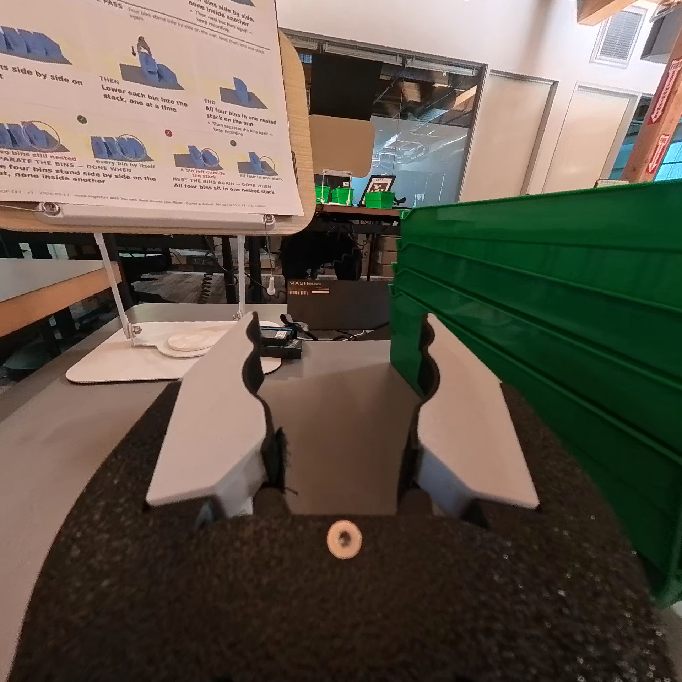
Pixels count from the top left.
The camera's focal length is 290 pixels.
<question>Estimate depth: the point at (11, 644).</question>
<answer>That's 4.9in.</answer>
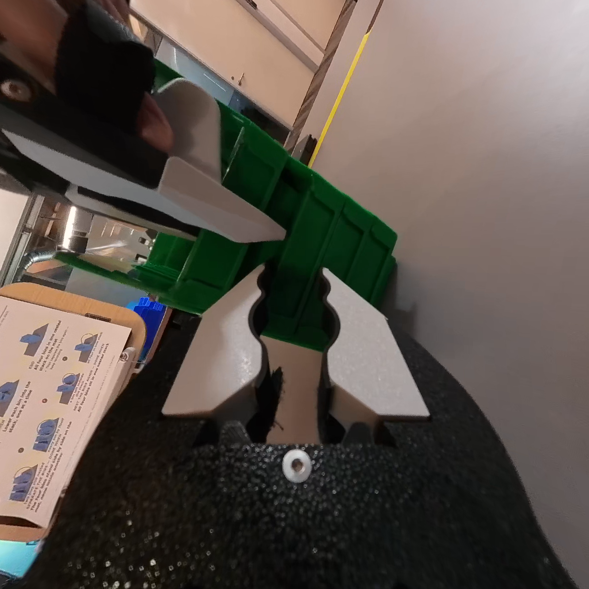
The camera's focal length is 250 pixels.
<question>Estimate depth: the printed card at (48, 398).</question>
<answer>That's 14.9in.</answer>
